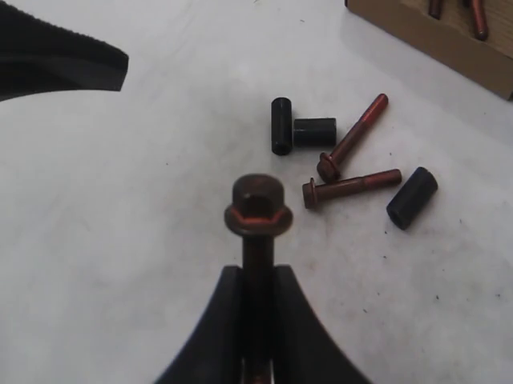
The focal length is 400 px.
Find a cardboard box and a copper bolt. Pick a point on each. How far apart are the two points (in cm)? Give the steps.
Cardboard box: pixel (447, 39), depth ≈ 27.0 cm
Copper bolt: pixel (314, 194), depth ≈ 25.9 cm
Offset in the image plane ≈ 13.8 cm
Depth offset = 27.0 − 25.9 = 1.1 cm
Distance = √(offset in the image plane² + depth offset²) = √(13.8² + 1.1²) = 13.8 cm
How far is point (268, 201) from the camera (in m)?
0.103
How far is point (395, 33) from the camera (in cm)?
30.0
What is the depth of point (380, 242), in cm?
25.0
